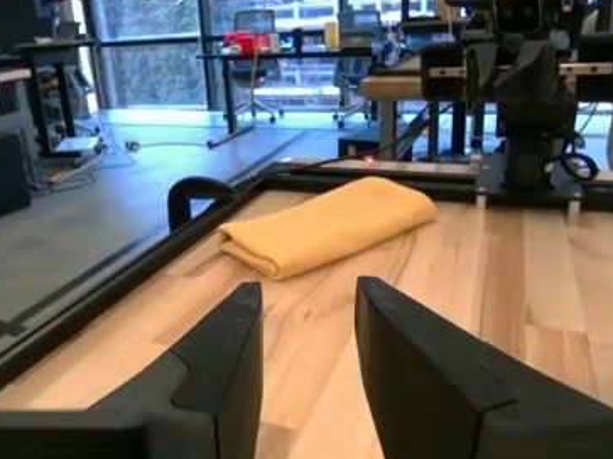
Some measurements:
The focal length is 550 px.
Distance from camera to point (372,304): does it exceed 0.19 metres? Format: JSON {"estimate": false}
Which object lies further away from the lens, point (411,367) or point (195,221)? Format: JSON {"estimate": "point (195,221)"}
Range to point (105,248) (metres)? Format: JSON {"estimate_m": 2.639}
Who's closer to the camera, point (470,441) or point (173,199)? Format: JSON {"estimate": "point (470,441)"}
What's the depth of point (100,291) in this frame (metres)? Format: JSON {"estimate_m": 0.506}
Tell me the distance between point (105,248) and point (411,367). (Unit: metres) Format: JSON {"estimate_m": 2.754}
